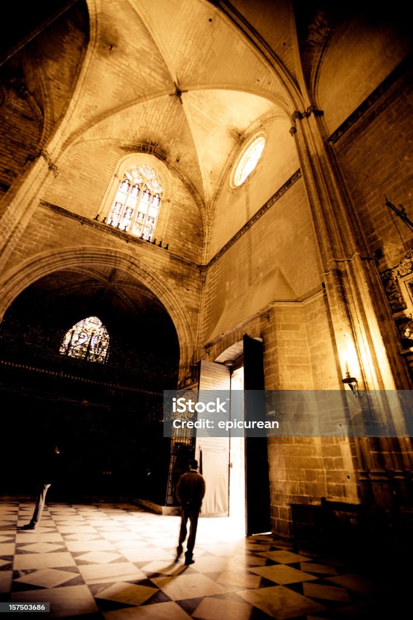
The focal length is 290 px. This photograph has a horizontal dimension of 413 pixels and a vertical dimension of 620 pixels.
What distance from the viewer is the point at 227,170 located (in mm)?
13516

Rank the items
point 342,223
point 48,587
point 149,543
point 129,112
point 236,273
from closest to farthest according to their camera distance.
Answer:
point 48,587 → point 149,543 → point 342,223 → point 236,273 → point 129,112

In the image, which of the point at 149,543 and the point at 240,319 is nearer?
the point at 149,543

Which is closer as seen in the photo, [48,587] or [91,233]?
[48,587]

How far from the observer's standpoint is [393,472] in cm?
404

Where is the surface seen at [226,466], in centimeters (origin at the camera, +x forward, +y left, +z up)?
(836, -56, -449)

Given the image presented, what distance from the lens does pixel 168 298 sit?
11.2 meters

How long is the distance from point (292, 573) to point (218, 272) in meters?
9.25

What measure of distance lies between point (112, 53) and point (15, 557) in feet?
47.3

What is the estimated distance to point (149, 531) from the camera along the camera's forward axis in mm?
5195

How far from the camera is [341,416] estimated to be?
5129 mm

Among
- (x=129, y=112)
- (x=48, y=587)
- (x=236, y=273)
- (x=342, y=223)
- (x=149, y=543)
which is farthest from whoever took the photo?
(x=129, y=112)

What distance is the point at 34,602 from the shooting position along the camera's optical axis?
6.97 ft

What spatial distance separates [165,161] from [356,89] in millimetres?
8611

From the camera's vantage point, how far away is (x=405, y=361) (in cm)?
473

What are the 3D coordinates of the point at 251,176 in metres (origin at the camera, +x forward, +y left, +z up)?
(11.27, -1.74, 5.16)

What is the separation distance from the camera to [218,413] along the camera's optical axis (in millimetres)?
8844

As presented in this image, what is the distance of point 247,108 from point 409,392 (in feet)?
39.3

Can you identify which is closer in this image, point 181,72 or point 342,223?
point 342,223

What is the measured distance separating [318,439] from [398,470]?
155 cm

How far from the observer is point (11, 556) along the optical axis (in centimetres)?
314

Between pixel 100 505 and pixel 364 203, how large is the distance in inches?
434

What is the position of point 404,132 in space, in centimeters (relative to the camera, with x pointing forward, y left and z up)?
(603, -409, 366)
